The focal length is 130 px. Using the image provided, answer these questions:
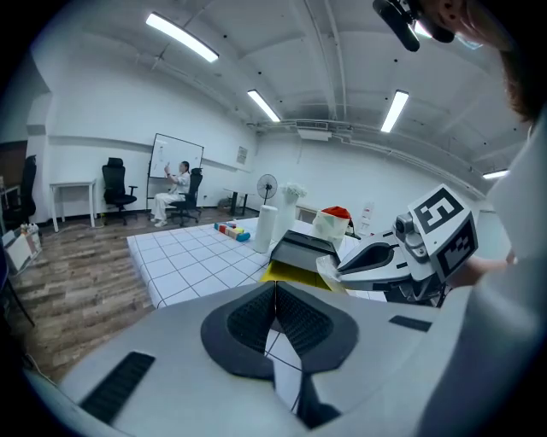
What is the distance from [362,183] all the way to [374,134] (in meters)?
1.47

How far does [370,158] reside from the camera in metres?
3.11

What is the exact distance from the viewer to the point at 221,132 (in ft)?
10.49

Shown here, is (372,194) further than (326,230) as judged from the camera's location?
Yes

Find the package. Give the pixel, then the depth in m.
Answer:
[330,266], 0.197 m

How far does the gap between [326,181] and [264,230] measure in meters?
3.84

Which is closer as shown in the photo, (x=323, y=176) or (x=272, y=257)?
(x=272, y=257)

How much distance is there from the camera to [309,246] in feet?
1.49

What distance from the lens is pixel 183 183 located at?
7.037 feet

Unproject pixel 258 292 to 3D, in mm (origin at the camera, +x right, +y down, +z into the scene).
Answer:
(-12, 53, 85)

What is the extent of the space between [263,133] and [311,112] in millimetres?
2159

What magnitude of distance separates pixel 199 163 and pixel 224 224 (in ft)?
10.33

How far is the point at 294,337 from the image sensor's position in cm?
7.3

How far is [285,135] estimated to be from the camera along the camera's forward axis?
419.4cm

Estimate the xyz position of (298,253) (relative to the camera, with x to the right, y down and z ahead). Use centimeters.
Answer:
(7.7, 11.2, 40.5)

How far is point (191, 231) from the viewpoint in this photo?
19.47 inches

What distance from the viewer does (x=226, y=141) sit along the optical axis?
3.44 m
